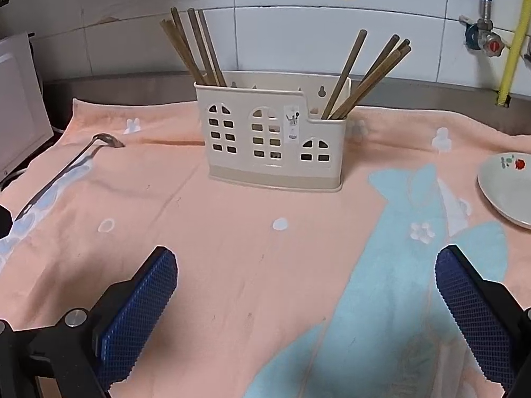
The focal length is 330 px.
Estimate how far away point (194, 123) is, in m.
0.53
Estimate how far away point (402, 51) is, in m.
0.31
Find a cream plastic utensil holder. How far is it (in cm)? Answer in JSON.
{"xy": [265, 131], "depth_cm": 40.3}
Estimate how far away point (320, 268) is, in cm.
33.1
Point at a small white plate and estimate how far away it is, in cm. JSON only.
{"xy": [530, 191], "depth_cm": 41.6}
